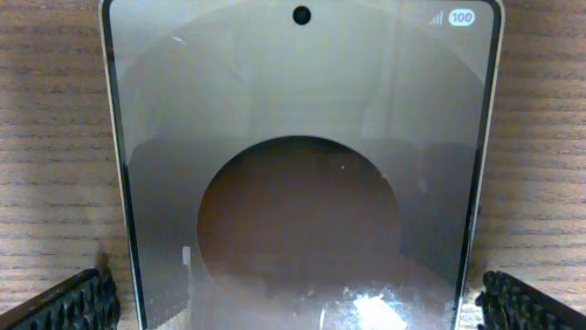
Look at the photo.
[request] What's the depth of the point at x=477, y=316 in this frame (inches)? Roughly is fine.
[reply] about 4 inches
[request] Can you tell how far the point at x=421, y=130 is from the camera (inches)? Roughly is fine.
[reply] about 3 inches
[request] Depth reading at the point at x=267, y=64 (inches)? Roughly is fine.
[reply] about 3 inches
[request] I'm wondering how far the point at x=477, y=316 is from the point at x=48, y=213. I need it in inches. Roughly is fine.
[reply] about 5 inches
